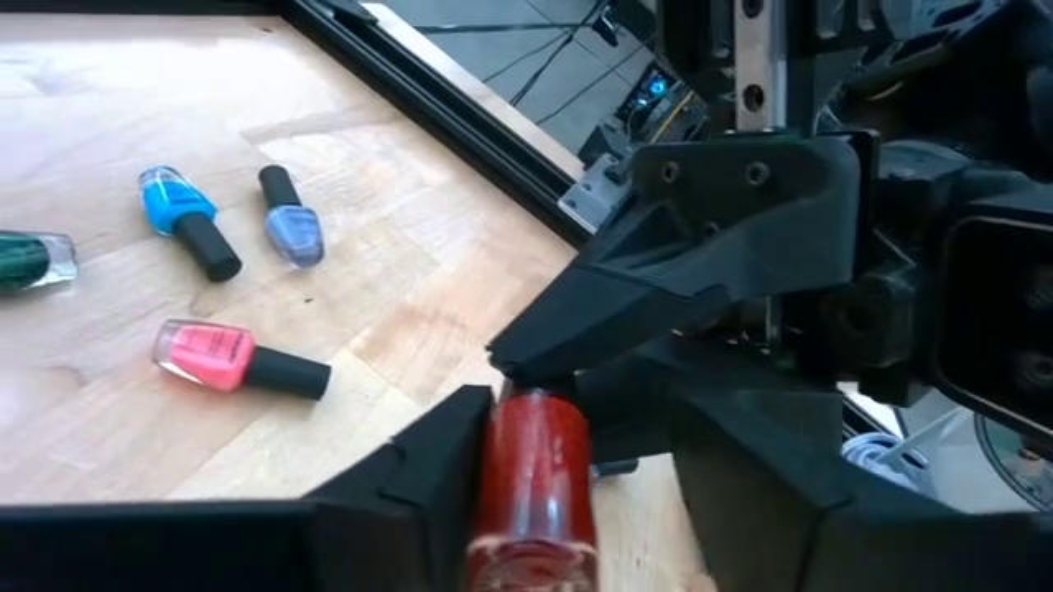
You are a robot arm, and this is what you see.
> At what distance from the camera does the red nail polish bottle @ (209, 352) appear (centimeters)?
About 19.7cm from the camera.
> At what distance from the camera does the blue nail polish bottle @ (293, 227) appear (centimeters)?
About 26.4cm from the camera.
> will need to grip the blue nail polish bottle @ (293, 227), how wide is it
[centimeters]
Around 2.2cm, I'd say.
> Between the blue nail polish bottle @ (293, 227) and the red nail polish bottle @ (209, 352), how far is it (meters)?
It's about 0.087m.
